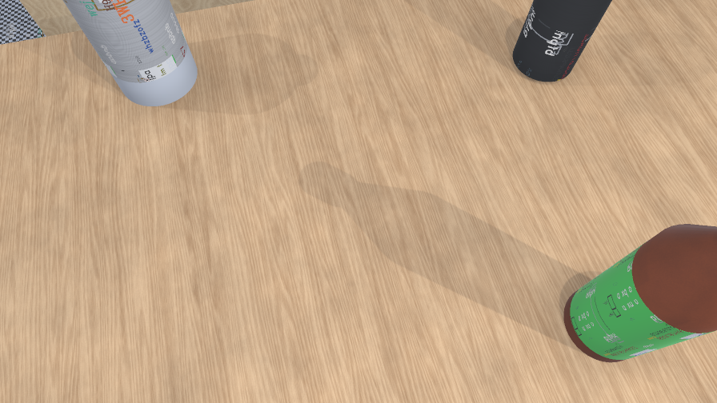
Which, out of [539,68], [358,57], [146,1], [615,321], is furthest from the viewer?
[358,57]

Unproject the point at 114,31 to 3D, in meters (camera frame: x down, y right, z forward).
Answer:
(-0.157, -0.225, 0.446)

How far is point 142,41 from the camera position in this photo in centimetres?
46.6

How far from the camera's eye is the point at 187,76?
0.541 metres

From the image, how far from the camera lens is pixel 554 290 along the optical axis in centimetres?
45.1

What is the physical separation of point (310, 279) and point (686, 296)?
29.3cm

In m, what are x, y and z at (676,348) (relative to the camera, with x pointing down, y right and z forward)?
(0.130, 0.282, 0.428)

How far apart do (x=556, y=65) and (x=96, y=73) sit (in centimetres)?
52.5

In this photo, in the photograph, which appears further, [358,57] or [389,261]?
[358,57]

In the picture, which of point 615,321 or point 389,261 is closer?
point 615,321

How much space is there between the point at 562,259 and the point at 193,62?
449mm

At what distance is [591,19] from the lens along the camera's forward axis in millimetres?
478

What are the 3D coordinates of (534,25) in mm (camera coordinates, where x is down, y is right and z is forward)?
(-187, 186, 512)

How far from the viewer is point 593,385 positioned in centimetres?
41.4

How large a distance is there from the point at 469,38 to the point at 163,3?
349 mm

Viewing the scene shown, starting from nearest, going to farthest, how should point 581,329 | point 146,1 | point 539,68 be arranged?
point 581,329, point 146,1, point 539,68

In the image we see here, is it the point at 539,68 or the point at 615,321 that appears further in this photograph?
the point at 539,68

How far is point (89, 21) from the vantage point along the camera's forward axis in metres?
0.437

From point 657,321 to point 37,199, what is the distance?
0.556m

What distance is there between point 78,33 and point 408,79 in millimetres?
408

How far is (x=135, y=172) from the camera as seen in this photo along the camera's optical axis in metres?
0.505

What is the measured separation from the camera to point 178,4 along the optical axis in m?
0.934

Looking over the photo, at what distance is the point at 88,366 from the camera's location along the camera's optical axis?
16.41 inches
